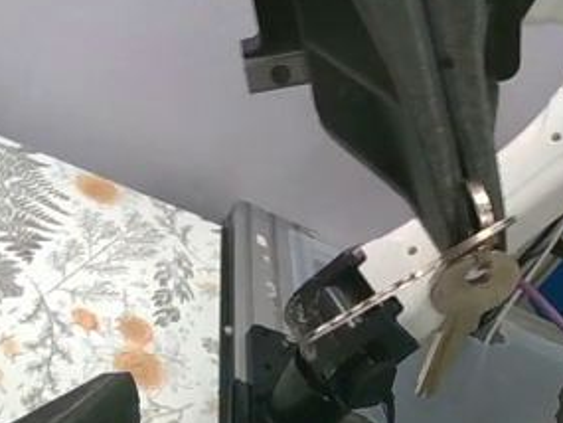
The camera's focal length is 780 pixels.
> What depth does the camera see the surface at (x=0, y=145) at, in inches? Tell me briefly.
The surface at (x=0, y=145) lies at roughly 28.0 inches from the camera.
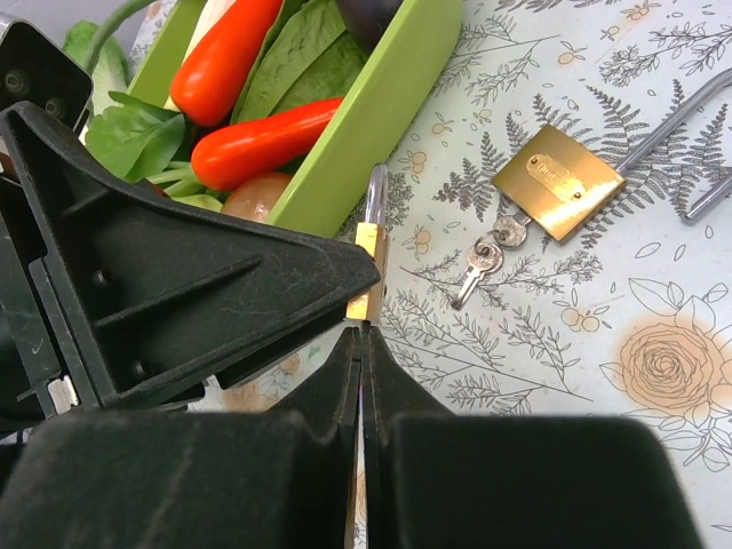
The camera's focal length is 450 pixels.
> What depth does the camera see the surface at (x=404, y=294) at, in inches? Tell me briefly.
The surface at (x=404, y=294) lies at roughly 11.7 inches from the camera.
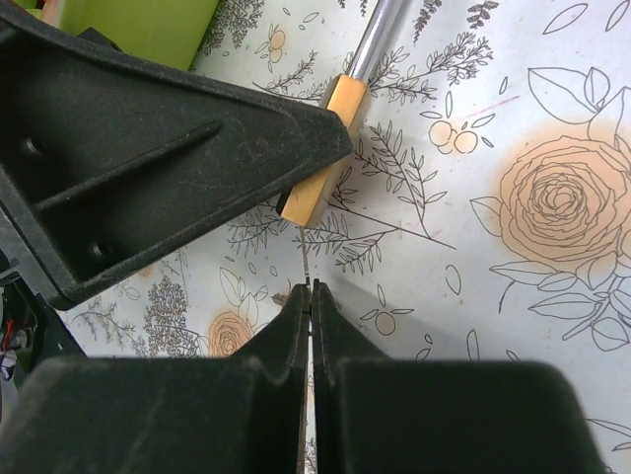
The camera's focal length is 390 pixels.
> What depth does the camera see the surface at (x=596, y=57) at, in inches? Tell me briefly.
The surface at (x=596, y=57) lies at roughly 4.5 inches from the camera.
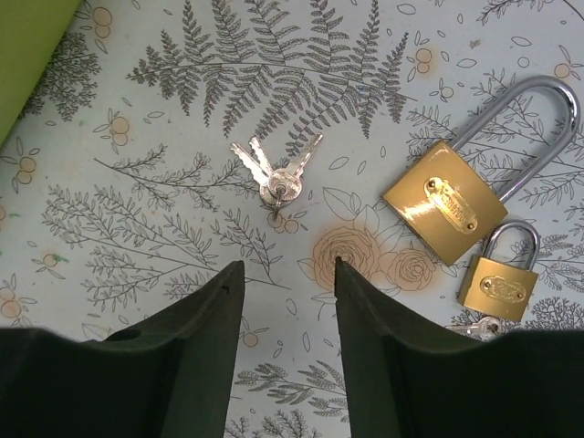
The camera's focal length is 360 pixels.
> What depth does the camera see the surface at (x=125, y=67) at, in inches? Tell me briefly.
The surface at (x=125, y=67) lies at roughly 7.9 inches from the camera.
